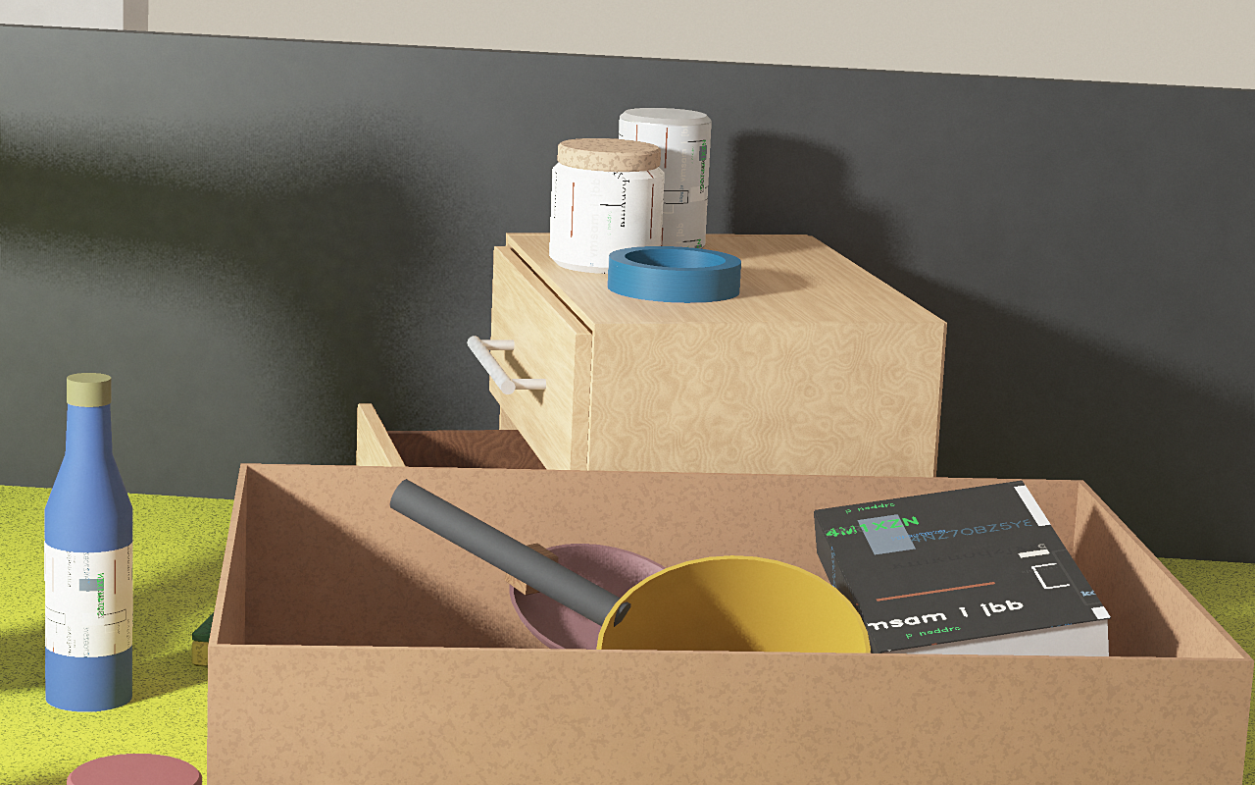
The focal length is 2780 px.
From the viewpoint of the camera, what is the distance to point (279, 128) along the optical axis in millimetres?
2398

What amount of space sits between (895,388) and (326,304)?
619mm

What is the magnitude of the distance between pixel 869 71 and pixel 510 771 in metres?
0.949

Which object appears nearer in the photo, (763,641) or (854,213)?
(763,641)

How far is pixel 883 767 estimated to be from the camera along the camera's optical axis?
63.27 inches

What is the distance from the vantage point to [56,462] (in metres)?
2.481

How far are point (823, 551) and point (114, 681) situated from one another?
501 mm

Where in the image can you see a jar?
(604, 201)

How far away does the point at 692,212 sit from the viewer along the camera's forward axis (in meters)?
2.233

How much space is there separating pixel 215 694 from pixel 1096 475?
42.14 inches

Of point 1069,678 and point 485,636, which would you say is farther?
point 485,636

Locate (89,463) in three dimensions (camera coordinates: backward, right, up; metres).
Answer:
(-1.906, -0.368, -0.049)

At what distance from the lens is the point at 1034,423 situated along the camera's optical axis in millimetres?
2409

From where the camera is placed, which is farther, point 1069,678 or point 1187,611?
point 1187,611

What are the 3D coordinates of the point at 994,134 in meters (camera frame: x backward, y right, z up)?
(-2.355, 0.311, 0.218)

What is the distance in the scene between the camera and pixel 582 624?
6.192 ft

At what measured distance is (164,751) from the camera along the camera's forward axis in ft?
6.122

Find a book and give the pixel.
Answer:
[961, 575]

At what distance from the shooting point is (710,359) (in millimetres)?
1985
